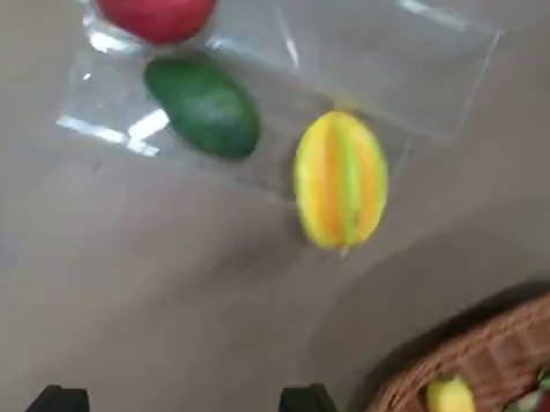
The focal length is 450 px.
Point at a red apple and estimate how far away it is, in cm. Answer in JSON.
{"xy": [154, 0], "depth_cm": 22.6}
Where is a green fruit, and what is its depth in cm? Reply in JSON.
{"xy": [203, 106], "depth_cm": 31.4}
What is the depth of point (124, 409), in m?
0.451
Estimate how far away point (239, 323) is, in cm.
44.0
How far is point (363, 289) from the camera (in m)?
0.441
